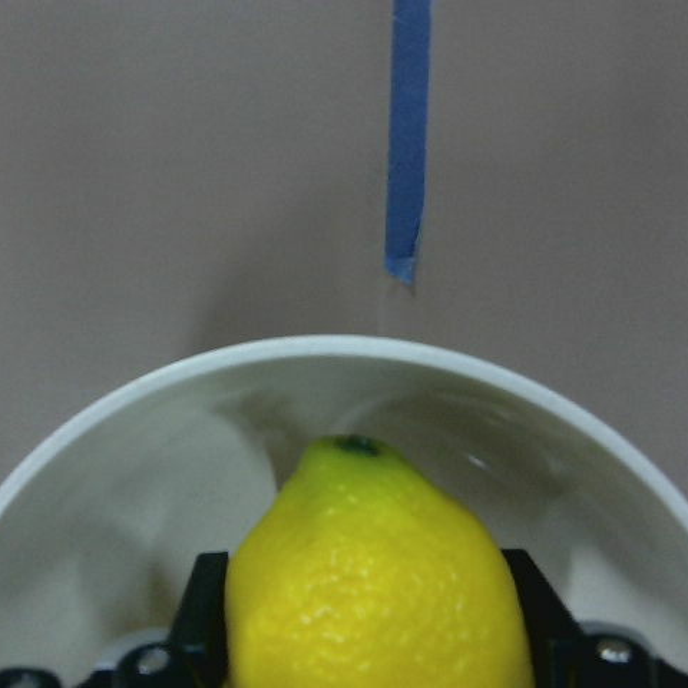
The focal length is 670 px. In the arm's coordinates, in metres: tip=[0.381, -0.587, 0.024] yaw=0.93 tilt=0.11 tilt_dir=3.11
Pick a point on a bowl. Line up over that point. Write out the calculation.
Bowl: at (80, 551)
Spot straight below the gripper: (360, 583)
Gap right in the image ≈ -0.063 m
Gap up in the image ≈ 0.011 m
Image right, in the arm's axes = (cos(yaw), sin(yaw)) = (cos(0.93), sin(0.93)) = (0.598, 0.802)
Image up, in the arm's axes = (-sin(yaw), cos(yaw)) = (-0.802, 0.598)
Move = gap right × image right + gap up × image up = -0.063 × (0.598, 0.802) + 0.011 × (-0.802, 0.598) = (-0.046, -0.044) m
New position = tip + move = (0.381, -0.587) + (-0.046, -0.044) = (0.335, -0.631) m
Distance to move = √((-0.046)² + (-0.044)²) = 0.064 m
Already lined up (within 0.02 m)? 0.064 ≥ 0.02, so no
